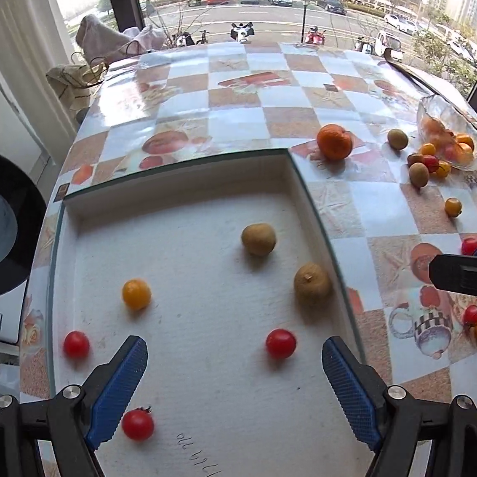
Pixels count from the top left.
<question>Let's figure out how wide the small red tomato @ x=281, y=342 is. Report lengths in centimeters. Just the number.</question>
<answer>2.0</answer>
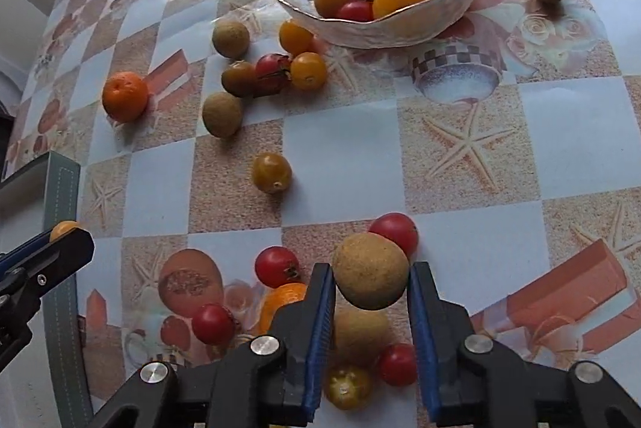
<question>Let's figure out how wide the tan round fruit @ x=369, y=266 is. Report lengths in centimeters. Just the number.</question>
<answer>2.4</answer>
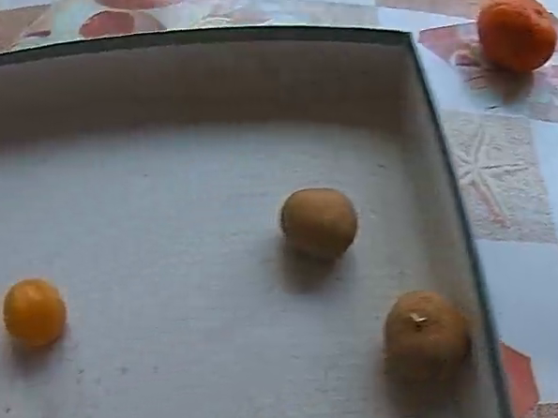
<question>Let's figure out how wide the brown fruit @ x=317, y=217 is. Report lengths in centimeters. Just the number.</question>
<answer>2.5</answer>
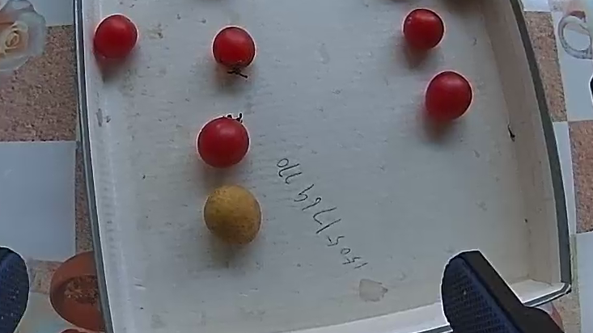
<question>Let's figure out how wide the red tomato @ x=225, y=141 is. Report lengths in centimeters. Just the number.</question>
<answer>2.2</answer>
